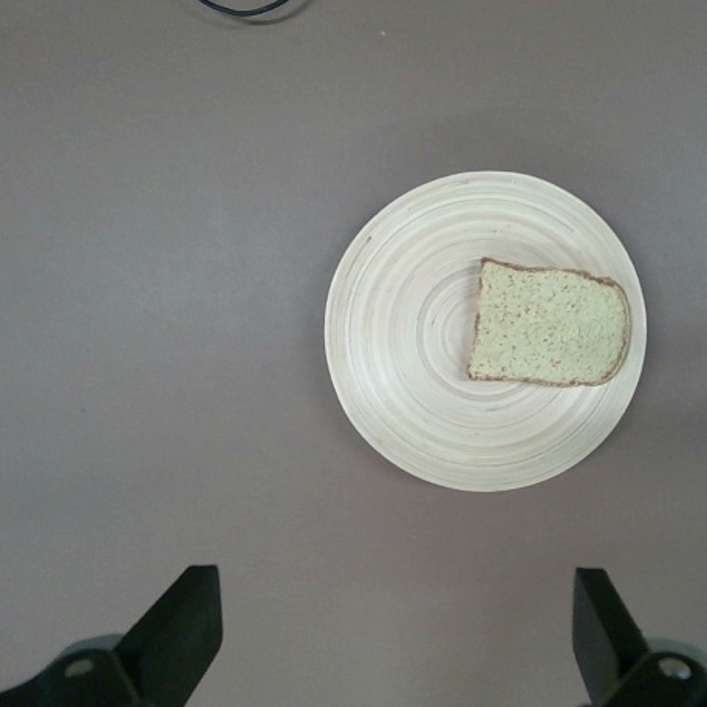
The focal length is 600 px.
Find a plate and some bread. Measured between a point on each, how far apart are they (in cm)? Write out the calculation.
Plate: pixel (404, 288), depth ≈ 58.9 cm
Bread: pixel (551, 327), depth ≈ 56.8 cm
Offset in the image plane ≈ 14.6 cm
Depth offset = 58.9 - 56.8 = 2.1 cm
Distance = √(offset in the image plane² + depth offset²) = √(14.6² + 2.1²) = 14.8 cm
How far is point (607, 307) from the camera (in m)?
0.55
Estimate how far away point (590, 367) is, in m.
0.56
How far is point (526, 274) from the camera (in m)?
0.57
